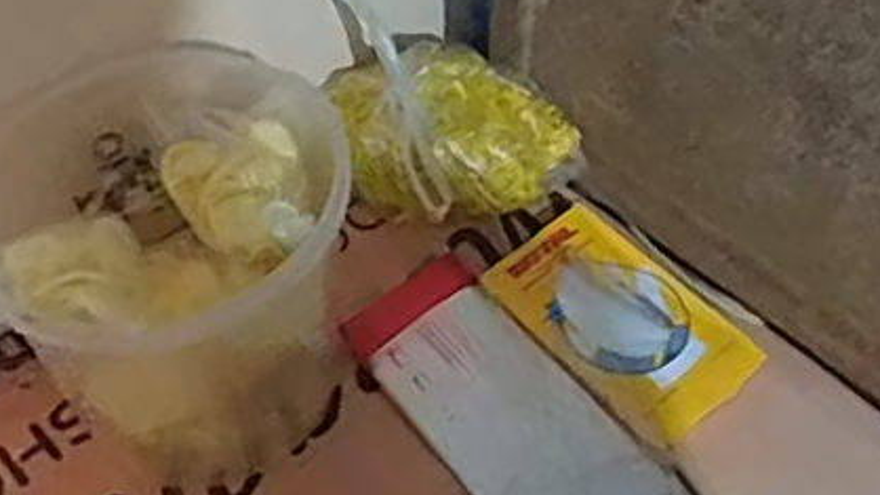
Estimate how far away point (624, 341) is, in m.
0.934
